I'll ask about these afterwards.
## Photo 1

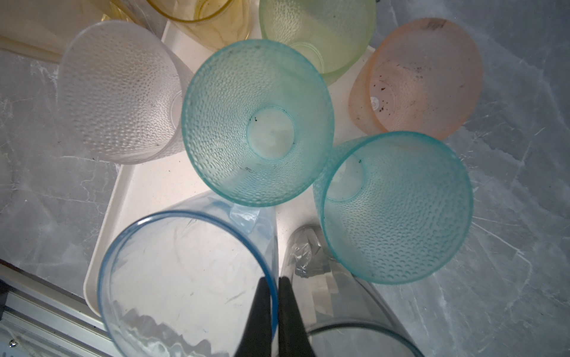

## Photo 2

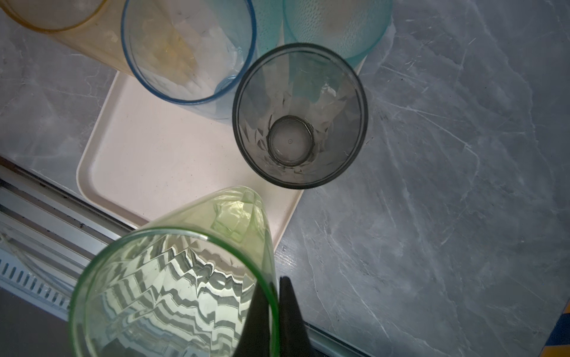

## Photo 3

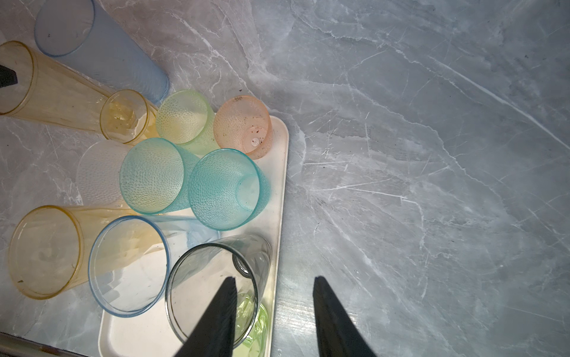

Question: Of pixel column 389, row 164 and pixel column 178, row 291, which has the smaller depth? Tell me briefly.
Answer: It looks like pixel column 178, row 291 is nearer.

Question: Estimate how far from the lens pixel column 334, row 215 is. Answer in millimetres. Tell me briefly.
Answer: 300mm or so.

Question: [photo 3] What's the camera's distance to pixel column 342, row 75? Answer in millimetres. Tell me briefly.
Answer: 326mm, roughly.

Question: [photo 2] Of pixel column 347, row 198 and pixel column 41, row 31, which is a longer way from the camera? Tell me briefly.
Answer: The more distant is pixel column 347, row 198.

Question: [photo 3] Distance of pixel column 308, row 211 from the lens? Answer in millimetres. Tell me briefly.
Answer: Its depth is about 306mm.

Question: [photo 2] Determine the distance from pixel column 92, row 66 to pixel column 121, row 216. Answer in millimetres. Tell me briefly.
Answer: They're about 187mm apart.

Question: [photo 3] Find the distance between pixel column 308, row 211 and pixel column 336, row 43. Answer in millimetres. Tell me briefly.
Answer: Straight line: 264mm.

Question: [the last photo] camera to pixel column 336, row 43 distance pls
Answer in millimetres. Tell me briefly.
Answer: Somewhere near 334mm.

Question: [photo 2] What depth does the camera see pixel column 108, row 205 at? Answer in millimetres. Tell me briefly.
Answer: About 264mm from the camera.

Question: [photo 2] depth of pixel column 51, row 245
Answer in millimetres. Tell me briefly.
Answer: Maybe 272mm.

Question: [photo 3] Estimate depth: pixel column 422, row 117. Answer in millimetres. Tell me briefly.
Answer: About 301mm from the camera.

